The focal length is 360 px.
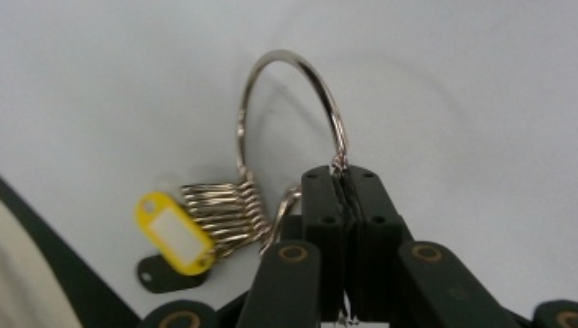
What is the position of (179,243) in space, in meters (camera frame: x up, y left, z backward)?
(-0.041, 0.056, -0.185)

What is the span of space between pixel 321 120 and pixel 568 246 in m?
0.130

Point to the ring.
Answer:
(292, 102)

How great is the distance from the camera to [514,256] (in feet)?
0.535

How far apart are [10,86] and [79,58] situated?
46mm

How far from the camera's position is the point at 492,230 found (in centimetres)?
16.3

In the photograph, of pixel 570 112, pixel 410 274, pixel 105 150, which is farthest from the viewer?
pixel 105 150

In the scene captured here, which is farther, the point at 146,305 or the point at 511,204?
the point at 146,305

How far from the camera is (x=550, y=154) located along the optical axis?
15.3 centimetres

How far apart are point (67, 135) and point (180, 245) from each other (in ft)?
0.286

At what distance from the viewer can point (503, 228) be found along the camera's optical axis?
0.162m

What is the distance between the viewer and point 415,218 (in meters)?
0.169

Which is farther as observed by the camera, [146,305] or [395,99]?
[146,305]

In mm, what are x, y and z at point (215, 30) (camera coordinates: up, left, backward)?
(64, 35, -173)

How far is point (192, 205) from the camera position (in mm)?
183

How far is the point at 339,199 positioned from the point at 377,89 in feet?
0.251

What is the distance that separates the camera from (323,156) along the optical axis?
173mm

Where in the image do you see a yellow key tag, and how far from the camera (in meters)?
[172, 232], 0.186 meters

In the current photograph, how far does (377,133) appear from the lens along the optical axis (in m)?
0.166

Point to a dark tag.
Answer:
[158, 276]
